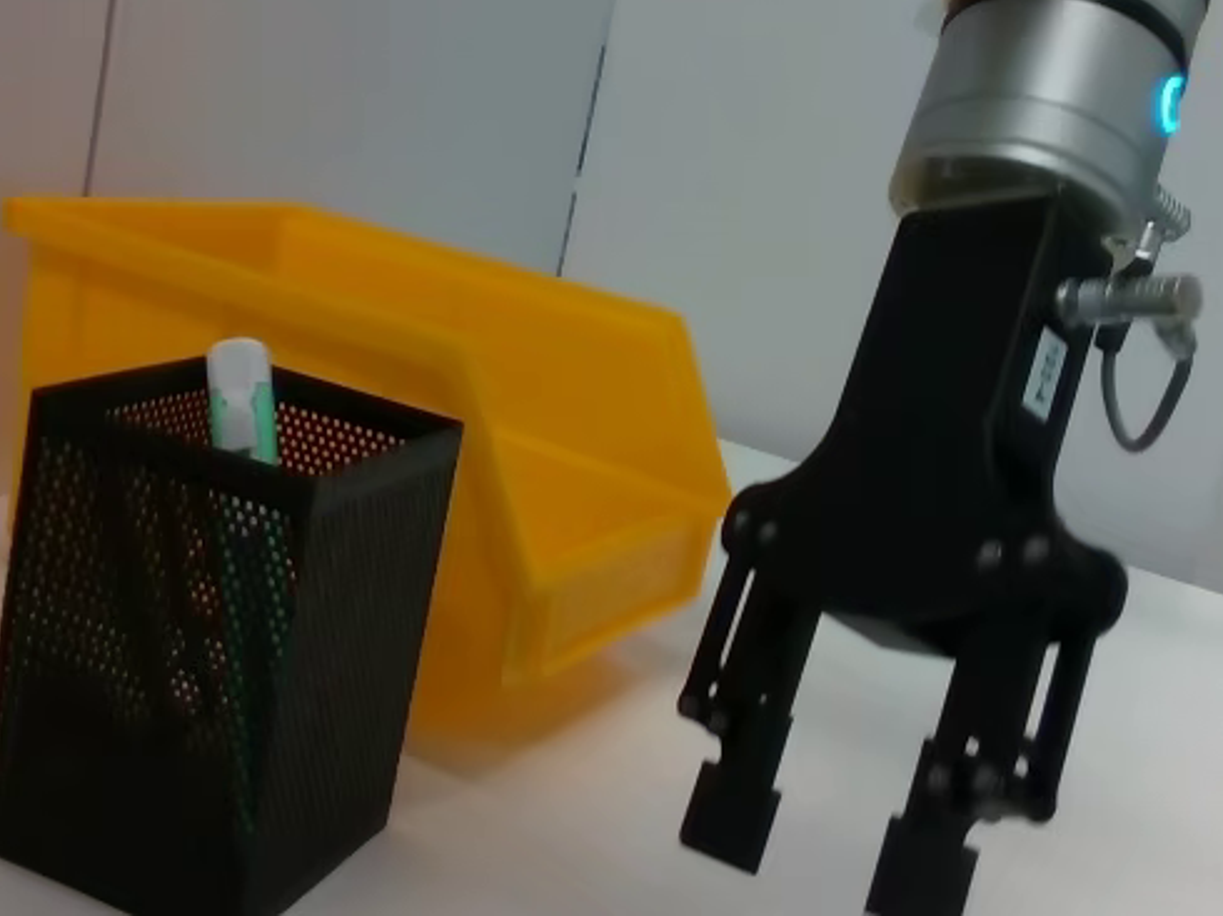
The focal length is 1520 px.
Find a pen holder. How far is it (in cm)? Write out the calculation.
Location: (200, 645)
Endpoints: (3, 606), (418, 666)
Apparent size = √((418 - 3)² + (666 - 606)²) = 419 px
True size ≈ 9.5 cm
Depth = focal length · true size / apparent size = 1520 · 9.5 / 419 = 34.5 cm
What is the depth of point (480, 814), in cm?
40.9
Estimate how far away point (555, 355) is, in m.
0.549
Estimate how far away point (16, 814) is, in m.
0.340
